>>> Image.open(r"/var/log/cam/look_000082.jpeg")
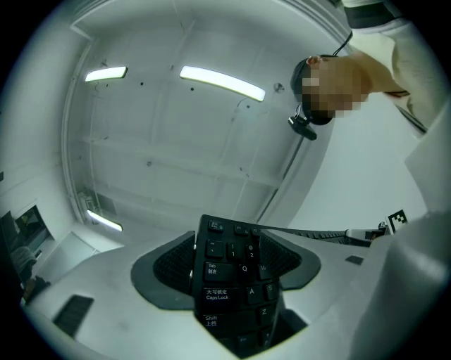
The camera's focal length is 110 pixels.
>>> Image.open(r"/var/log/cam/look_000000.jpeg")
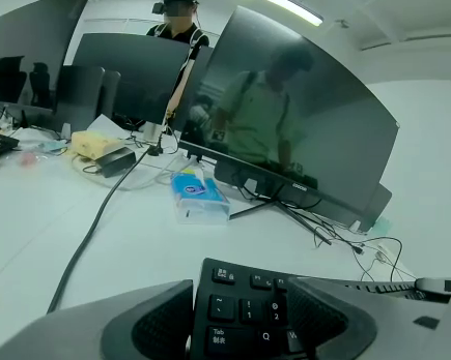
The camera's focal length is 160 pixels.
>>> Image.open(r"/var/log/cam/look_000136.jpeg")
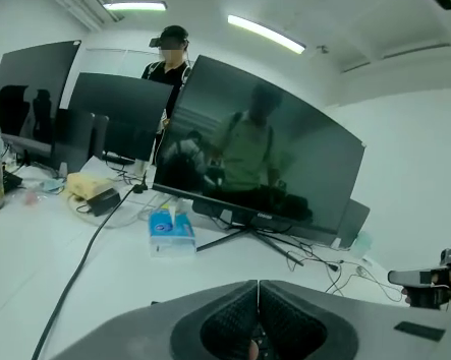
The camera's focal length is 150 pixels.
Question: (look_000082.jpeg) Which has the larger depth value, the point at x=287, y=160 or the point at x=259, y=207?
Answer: point at x=259, y=207

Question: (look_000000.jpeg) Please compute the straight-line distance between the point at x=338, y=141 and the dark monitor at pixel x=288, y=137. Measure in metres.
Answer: 0.15

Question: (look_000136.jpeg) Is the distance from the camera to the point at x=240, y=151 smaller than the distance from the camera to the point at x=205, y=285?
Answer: Nope

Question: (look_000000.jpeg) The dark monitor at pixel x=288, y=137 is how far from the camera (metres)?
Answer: 0.34

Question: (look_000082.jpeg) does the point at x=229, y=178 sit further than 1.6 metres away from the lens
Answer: Yep

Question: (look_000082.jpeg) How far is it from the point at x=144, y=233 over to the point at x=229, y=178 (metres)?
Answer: 2.87

